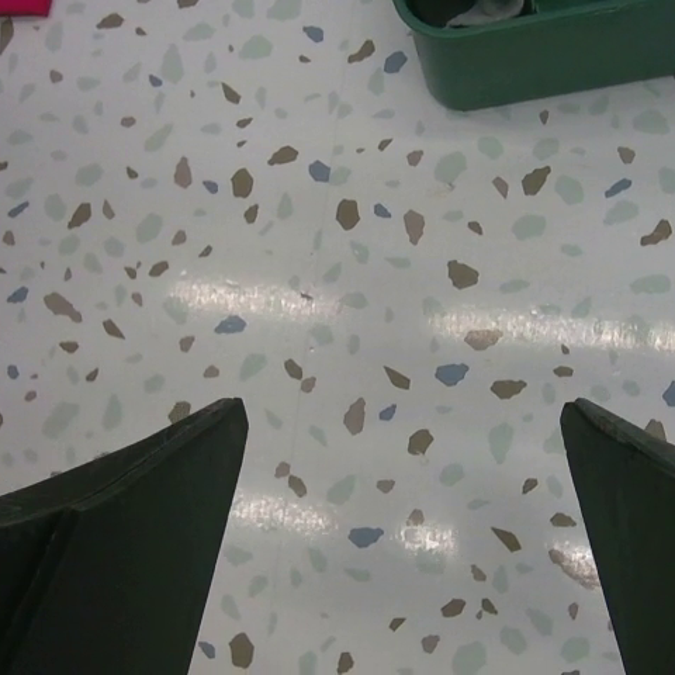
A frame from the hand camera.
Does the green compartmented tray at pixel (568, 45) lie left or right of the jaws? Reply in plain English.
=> In this image, the green compartmented tray sits on the gripper's right.
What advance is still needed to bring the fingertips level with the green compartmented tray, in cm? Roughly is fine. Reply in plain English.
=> The fingertips would come level with the green compartmented tray after a forward move of 20 cm.
